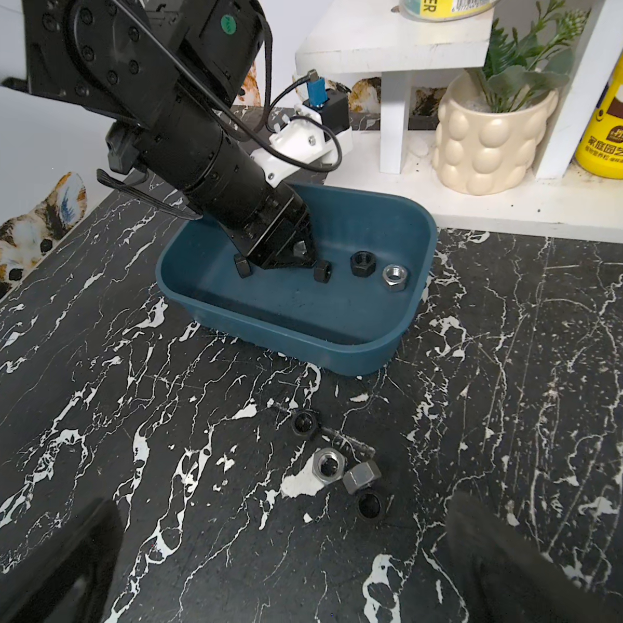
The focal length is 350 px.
Prompt: How much space is there between your fingertips and the black nut seen at [361, 263]?
Response: 30.3 centimeters, roughly.

